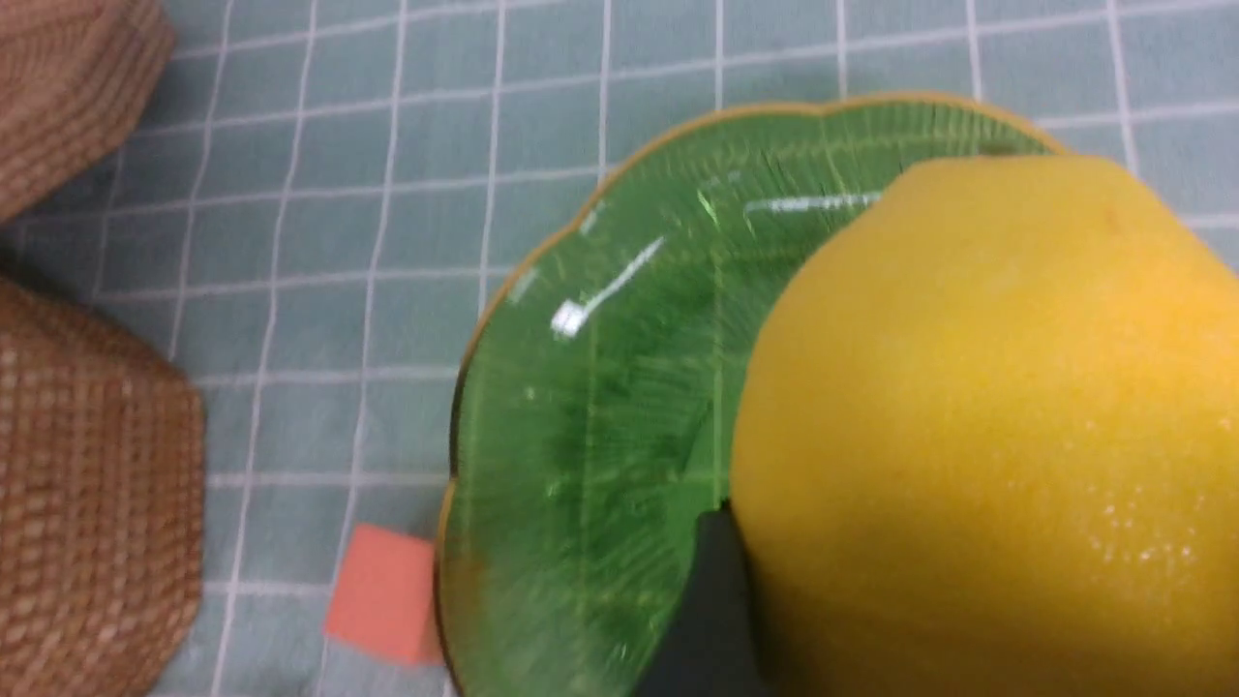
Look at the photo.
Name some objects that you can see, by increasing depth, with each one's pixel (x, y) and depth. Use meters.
1. orange foam block: [381, 605], 0.289 m
2. brown woven basket: [102, 453], 0.309 m
3. green glass plate: [595, 407], 0.324 m
4. brown woven basket: [76, 76], 0.334 m

